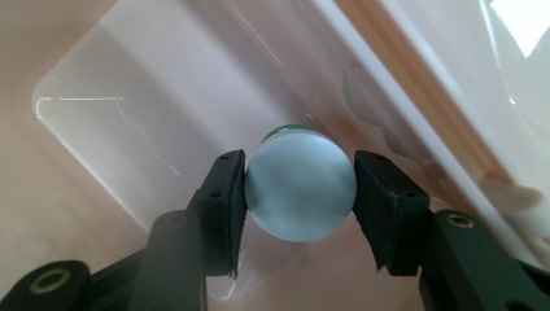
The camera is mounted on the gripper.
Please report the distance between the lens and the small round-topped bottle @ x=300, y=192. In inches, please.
Roughly 3.5in
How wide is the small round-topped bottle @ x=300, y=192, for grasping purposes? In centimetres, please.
Roughly 3.5cm
